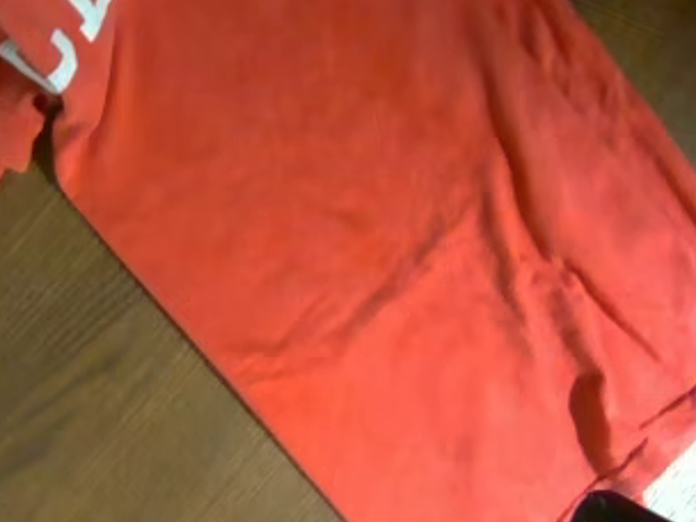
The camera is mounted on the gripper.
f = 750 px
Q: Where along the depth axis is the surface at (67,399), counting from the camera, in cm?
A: 31
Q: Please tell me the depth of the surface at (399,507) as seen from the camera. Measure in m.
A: 0.35
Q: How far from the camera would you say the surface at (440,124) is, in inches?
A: 14
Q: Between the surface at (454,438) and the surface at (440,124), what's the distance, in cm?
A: 15
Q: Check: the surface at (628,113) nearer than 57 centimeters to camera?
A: yep
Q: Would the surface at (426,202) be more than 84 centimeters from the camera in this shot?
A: nope
